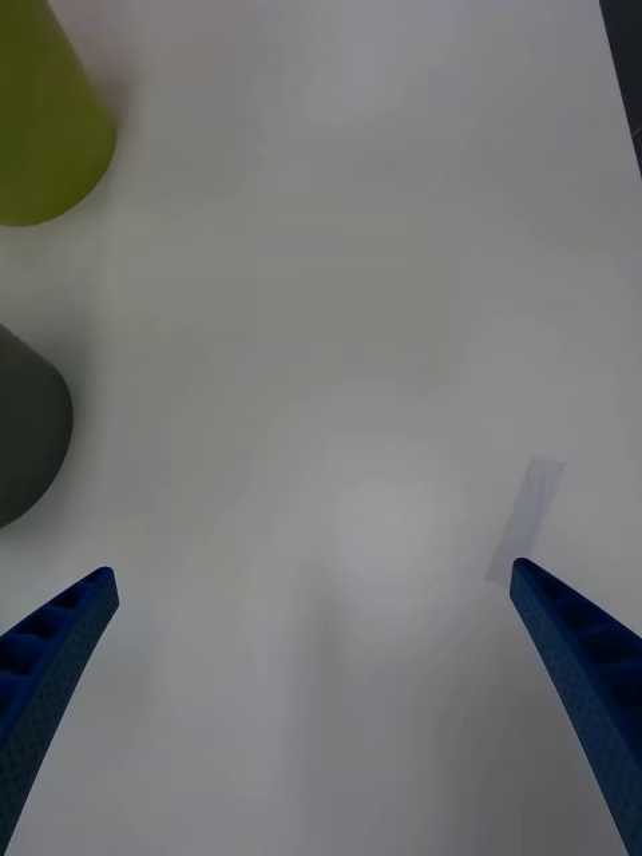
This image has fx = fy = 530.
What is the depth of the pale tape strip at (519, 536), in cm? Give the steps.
Physical size ~ 8.2 cm
Endpoints: (500, 585), (549, 460)
Apparent size = sqrt((549 - 500)**2 + (585 - 460)**2) = 134 px
Distance = focal length * physical size / apparent size = 530 * 8.2 / 134 = 32.4 cm
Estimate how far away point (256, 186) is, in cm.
43.2
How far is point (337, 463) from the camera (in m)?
0.35
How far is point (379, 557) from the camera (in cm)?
32.9
